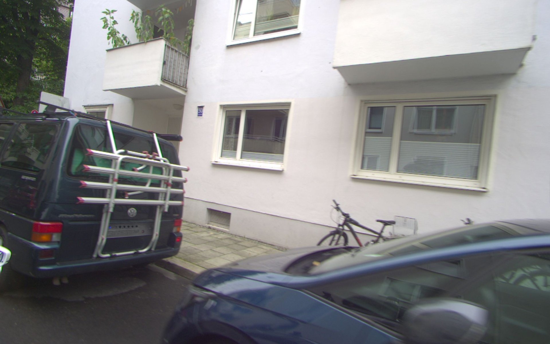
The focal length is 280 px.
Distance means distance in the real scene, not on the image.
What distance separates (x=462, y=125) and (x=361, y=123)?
3.42 meters

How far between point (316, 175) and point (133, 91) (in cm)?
576

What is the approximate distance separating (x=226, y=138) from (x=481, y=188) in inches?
211

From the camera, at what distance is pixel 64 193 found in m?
2.71

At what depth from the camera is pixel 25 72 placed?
1598cm

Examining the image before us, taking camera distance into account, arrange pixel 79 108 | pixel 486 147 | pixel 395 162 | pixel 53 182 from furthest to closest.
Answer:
pixel 79 108, pixel 395 162, pixel 486 147, pixel 53 182

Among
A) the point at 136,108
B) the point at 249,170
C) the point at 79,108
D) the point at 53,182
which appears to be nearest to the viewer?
the point at 53,182

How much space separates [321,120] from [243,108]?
6.69 feet

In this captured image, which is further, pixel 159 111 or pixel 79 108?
pixel 79 108

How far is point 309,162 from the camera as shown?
18.1ft

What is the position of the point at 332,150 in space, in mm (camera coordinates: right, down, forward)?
(1050, -530, 5290)

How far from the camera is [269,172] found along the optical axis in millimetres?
5976

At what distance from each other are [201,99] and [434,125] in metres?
5.93

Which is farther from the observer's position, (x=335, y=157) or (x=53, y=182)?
(x=335, y=157)

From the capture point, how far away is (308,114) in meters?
5.56

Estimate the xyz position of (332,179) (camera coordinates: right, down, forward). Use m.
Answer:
(1.04, -0.01, 5.27)

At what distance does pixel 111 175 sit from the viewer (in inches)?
114

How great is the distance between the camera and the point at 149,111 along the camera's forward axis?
8995mm

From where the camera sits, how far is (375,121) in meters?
6.52

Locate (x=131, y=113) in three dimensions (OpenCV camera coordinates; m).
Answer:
(-4.40, -1.92, 8.59)

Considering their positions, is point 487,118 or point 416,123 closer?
point 487,118

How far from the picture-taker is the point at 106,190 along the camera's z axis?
287 cm

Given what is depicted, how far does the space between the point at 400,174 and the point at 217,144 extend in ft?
13.6
